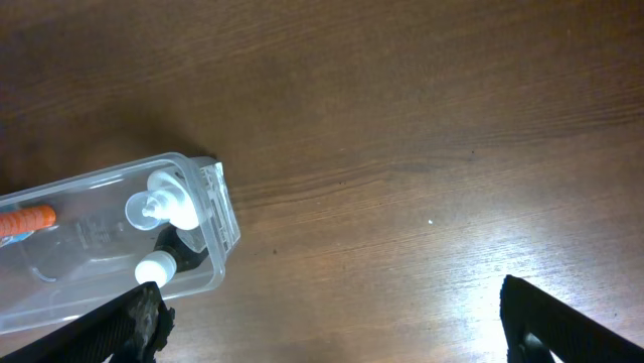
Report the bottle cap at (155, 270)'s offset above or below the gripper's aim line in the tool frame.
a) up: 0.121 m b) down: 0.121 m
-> b
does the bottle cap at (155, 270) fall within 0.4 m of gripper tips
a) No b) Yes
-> b
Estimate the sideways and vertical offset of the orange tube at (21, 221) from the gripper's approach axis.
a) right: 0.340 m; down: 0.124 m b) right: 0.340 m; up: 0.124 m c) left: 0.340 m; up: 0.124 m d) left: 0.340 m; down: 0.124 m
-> d
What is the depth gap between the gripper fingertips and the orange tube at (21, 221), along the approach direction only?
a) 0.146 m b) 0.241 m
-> b
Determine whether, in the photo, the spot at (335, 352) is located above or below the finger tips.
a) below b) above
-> a
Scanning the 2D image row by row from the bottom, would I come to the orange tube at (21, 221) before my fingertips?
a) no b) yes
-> a
